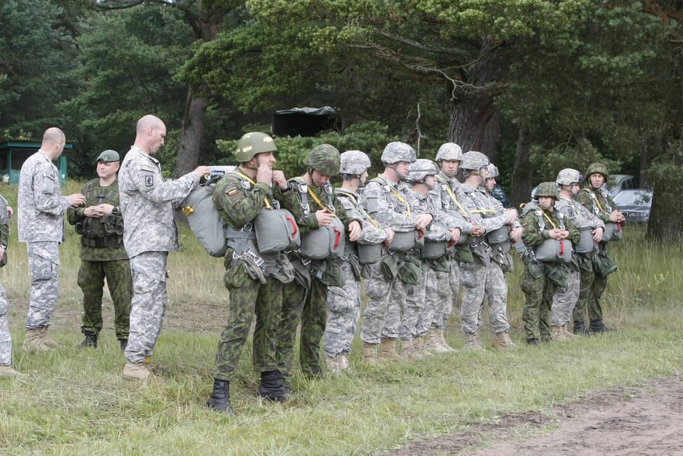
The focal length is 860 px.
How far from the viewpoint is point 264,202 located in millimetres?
6340

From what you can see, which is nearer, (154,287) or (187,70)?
(154,287)

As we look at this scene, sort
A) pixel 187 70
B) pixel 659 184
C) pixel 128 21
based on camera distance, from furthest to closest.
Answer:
pixel 128 21 > pixel 187 70 > pixel 659 184

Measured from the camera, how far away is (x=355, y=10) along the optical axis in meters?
14.9

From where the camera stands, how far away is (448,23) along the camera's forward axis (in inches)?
576

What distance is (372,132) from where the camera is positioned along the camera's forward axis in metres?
17.2

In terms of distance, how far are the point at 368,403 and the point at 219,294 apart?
7.86 m

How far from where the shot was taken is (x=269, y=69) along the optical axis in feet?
63.2

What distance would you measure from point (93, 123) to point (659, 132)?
22.0 m

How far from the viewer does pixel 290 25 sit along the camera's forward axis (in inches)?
665

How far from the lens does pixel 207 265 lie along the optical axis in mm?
17188

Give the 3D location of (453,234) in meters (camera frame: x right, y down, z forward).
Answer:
(1.18, 0.07, 9.13)

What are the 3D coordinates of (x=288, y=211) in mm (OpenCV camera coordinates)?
(-410, -131, 6746)

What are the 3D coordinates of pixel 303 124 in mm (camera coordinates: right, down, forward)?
(-819, -2231, 18641)

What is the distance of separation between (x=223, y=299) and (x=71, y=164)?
2995 cm

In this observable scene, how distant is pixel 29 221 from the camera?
795cm

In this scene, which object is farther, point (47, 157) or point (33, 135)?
point (33, 135)

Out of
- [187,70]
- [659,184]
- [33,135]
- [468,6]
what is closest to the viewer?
[468,6]

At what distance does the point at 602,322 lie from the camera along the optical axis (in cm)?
1252

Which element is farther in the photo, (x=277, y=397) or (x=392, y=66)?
(x=392, y=66)

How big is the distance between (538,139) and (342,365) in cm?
1329

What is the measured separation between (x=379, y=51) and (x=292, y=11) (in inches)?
70.5

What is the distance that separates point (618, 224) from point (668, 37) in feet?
16.4
